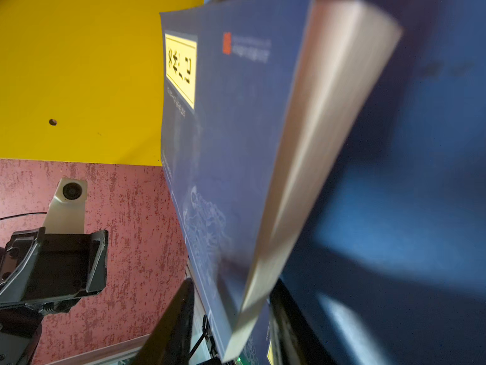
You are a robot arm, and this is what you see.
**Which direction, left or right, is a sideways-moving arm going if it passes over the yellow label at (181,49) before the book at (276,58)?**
right

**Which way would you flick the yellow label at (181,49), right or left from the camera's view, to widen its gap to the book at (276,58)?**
left

